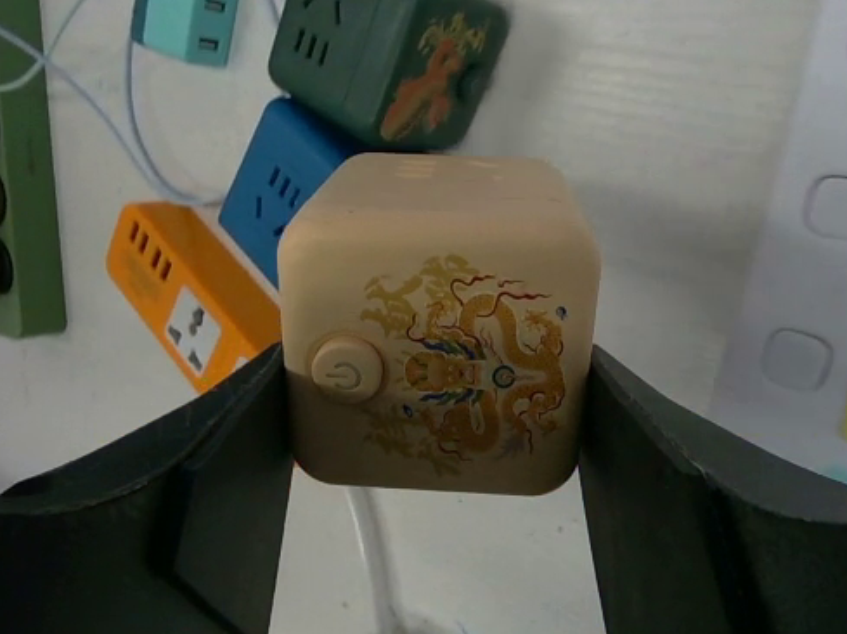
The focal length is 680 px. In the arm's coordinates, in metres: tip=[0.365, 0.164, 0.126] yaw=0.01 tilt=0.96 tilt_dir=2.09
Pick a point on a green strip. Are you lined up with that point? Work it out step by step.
Green strip: pixel (32, 196)
Where the gripper would land if lowered straight down: (437, 359)
Error right in the picture ≈ -0.381 m
Error up in the picture ≈ 0.046 m
Picture right, in the arm's axes = (cos(yaw), sin(yaw)) = (cos(0.01), sin(0.01)) = (1.000, 0.010)
Picture up, in the arm's axes = (-sin(yaw), cos(yaw)) = (-0.010, 1.000)
Move = error right · picture right + error up · picture up = -0.381 · (1.000, 0.010) + 0.046 · (-0.010, 1.000) = (-0.381, 0.042) m
Goal = tip + move = (0.365, 0.164) + (-0.381, 0.042) = (-0.016, 0.206) m
Length of the move = √((-0.381)² + 0.042²) = 0.383 m
Lined up (within 0.02 m)? 0.383 ≥ 0.02, so no
